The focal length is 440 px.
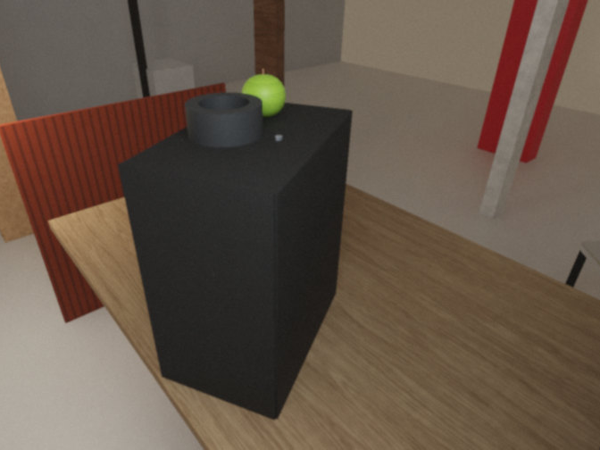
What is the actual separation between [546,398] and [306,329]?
16.65 inches

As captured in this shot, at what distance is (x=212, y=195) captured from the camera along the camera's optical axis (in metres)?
0.526

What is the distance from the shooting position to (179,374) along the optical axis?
748mm

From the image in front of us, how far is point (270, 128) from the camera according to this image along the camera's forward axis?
0.689 m

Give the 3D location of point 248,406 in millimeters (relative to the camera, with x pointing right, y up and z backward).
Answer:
(-86, -302, -719)

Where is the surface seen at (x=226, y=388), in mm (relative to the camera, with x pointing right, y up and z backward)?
(-123, -273, -717)

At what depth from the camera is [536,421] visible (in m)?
0.734

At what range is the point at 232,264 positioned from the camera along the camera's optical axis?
1.876ft

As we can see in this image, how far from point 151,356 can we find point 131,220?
33.6 centimetres

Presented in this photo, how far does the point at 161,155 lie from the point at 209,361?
1.107 feet

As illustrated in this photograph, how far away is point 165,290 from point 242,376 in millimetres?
183

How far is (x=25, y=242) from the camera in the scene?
2.279 metres

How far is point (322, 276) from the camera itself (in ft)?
2.683

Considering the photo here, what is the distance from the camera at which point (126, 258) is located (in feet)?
3.528

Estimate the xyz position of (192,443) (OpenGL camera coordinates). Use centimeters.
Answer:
(-34.2, -69.3, -136.1)

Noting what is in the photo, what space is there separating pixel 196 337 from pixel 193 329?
0.053 ft

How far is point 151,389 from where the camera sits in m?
1.522

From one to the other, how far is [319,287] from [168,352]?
11.40 inches
